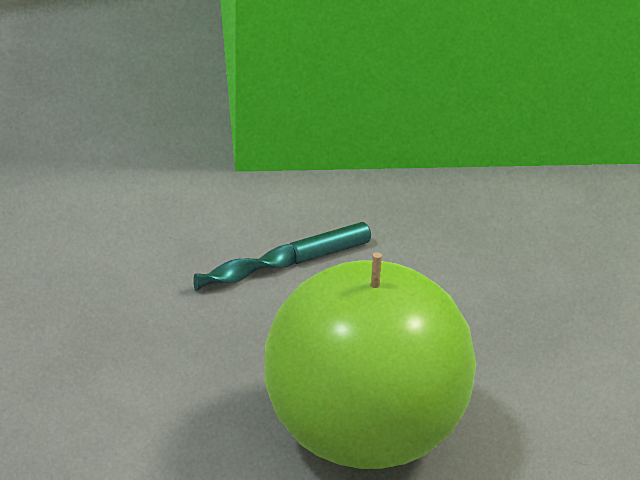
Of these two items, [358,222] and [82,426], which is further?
[358,222]

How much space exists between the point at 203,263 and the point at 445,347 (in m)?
0.132

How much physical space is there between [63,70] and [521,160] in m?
0.200

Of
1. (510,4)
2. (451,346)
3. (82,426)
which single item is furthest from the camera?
(510,4)

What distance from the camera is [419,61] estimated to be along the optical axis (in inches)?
20.28

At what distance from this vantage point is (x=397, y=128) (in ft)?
1.740

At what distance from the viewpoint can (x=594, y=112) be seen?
1.754 ft

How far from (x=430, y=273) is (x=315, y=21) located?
0.100 metres

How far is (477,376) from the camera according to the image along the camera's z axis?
0.439 metres

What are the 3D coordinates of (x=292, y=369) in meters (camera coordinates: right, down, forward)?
(-0.007, 0.035, 0.378)

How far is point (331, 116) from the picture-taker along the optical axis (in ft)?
1.721

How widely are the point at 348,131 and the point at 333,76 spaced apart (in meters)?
0.024

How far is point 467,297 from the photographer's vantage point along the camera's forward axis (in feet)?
1.552

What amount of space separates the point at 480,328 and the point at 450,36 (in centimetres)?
11.5

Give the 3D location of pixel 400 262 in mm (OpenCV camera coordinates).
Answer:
(28, 8, 489)

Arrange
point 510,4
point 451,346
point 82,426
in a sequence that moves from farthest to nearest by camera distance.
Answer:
point 510,4 → point 82,426 → point 451,346

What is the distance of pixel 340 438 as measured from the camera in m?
0.376

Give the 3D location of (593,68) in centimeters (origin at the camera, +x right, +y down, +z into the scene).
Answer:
(10.3, -6.4, 52.4)

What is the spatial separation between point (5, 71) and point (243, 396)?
0.233 metres

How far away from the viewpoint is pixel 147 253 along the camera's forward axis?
48.8 cm

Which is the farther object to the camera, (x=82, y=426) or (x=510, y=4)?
(x=510, y=4)

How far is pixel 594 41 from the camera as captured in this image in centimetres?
51.7
